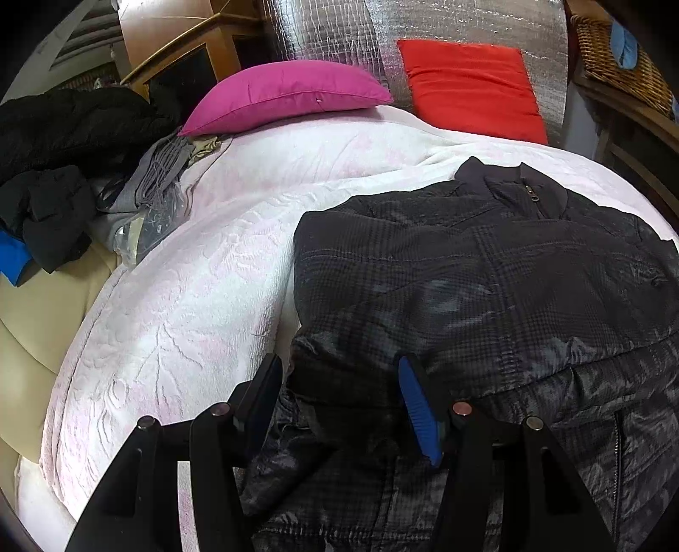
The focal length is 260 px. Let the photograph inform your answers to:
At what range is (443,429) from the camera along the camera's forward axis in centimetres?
6.8

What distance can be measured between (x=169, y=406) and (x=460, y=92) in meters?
0.815

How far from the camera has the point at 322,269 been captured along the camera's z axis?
176 millimetres

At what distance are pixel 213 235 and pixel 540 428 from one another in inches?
15.58

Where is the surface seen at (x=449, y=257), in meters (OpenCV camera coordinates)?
(0.076, -0.024, 0.168)

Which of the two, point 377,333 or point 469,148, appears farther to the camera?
point 469,148

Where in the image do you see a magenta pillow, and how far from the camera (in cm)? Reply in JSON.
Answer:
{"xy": [289, 94], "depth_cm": 33.0}

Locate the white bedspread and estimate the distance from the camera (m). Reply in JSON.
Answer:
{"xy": [204, 297], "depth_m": 0.247}

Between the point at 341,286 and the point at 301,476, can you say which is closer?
the point at 301,476

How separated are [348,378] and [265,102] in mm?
443

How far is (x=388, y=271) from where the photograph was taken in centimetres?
16.6

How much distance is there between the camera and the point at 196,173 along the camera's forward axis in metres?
0.418

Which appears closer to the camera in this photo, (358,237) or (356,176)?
(358,237)

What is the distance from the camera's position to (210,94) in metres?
0.348

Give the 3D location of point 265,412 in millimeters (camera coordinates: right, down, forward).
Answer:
(-28, 45, 88)

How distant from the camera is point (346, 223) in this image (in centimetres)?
21.1

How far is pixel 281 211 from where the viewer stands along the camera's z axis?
0.330 meters

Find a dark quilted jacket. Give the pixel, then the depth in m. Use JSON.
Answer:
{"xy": [488, 272], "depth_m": 0.152}

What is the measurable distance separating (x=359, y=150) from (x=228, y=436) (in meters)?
0.424

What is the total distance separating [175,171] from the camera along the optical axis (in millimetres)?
395
